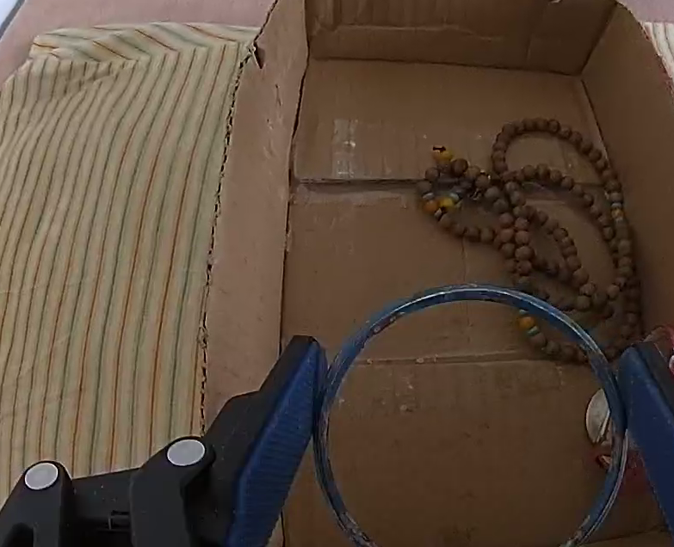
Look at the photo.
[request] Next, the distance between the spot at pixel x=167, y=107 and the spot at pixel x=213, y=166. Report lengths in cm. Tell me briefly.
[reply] roughly 5.0 centimetres
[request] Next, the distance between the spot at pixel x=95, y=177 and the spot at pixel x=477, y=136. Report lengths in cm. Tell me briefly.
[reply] roughly 19.4 centimetres
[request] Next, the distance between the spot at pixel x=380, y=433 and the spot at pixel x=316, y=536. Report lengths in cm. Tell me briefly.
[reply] roughly 4.7 centimetres
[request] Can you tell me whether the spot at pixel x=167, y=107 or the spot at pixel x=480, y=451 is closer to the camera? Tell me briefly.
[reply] It's the spot at pixel x=480, y=451.
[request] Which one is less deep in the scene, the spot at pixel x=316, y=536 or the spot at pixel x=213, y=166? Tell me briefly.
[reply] The spot at pixel x=316, y=536 sits closer.
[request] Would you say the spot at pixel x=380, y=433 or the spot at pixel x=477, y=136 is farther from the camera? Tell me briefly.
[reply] The spot at pixel x=477, y=136 sits farther back.
